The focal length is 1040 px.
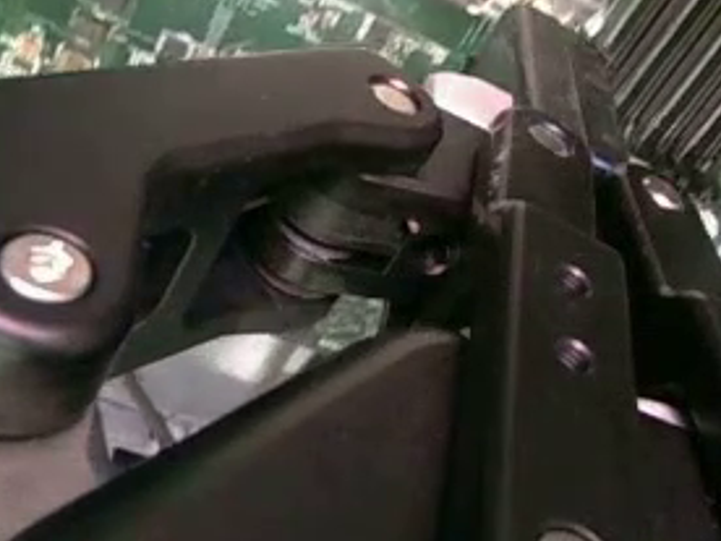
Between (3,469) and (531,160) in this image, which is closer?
(3,469)

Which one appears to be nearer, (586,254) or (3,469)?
(3,469)

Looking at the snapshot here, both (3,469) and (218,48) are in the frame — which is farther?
(218,48)

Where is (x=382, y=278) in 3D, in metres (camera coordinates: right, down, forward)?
(0.003, 0.001, 0.114)

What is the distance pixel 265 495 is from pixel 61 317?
0.018 meters

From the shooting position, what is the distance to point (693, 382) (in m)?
0.095

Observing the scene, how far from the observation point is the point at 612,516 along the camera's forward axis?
0.070 meters

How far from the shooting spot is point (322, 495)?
0.072 metres

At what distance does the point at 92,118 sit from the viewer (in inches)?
3.45

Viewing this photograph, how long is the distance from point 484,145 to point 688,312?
33 mm

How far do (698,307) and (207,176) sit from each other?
4.8 cm

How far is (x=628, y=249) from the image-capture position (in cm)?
11.4

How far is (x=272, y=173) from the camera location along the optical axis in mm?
100

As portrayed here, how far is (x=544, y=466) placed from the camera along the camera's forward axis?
0.235ft

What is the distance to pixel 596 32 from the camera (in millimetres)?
199

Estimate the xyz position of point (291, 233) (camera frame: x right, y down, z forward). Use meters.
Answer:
(-0.007, -0.004, 0.111)

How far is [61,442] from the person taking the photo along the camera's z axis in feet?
0.251

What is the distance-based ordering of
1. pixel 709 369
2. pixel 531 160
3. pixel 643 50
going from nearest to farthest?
pixel 709 369, pixel 531 160, pixel 643 50

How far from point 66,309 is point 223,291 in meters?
0.037

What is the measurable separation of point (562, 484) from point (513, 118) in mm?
61

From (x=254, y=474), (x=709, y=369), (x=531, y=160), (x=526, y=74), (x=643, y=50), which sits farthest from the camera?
(x=643, y=50)

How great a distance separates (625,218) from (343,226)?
0.109 ft

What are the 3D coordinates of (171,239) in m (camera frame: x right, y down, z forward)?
(-0.017, -0.003, 0.099)
